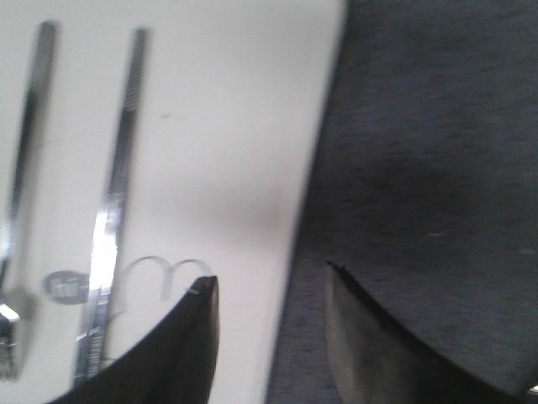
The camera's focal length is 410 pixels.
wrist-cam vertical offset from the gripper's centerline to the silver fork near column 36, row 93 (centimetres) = 4.3 up
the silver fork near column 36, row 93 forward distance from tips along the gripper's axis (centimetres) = 12.1
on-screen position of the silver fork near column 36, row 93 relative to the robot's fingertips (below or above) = above
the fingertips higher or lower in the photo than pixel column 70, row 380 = higher
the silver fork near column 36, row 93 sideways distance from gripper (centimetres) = 12.3 left
